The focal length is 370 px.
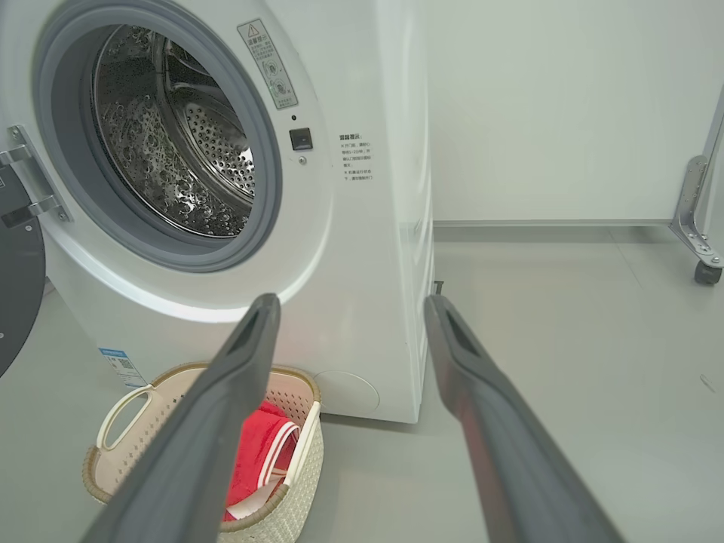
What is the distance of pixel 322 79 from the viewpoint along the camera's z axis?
1.156 feet

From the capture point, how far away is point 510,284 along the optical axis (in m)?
0.941

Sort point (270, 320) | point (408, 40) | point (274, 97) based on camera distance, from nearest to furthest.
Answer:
point (270, 320), point (274, 97), point (408, 40)

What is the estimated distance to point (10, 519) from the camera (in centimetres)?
52.2

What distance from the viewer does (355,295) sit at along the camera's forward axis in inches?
18.55

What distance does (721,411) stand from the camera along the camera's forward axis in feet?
1.853

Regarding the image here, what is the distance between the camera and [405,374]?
532 mm

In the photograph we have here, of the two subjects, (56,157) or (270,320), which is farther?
(56,157)

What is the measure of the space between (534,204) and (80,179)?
0.981 metres

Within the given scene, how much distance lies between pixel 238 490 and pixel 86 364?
681 mm

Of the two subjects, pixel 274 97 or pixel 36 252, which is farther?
pixel 36 252

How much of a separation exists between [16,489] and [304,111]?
0.820 meters

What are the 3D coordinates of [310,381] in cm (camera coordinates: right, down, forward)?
(-7.8, 16.5, 53.7)

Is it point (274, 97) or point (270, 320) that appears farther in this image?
point (274, 97)

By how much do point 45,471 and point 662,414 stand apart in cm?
107.6

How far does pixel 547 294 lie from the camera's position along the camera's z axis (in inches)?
34.76

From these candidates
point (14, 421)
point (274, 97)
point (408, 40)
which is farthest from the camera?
point (14, 421)

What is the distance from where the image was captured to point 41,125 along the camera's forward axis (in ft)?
1.460

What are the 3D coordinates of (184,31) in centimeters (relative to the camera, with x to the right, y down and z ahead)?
(-16.7, -22.6, 34.6)

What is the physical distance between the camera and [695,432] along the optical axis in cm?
54.2

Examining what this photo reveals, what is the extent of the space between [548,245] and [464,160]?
352 mm

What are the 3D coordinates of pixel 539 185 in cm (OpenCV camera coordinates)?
(44.3, -21.3, 96.8)

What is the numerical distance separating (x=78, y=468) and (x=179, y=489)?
806 mm
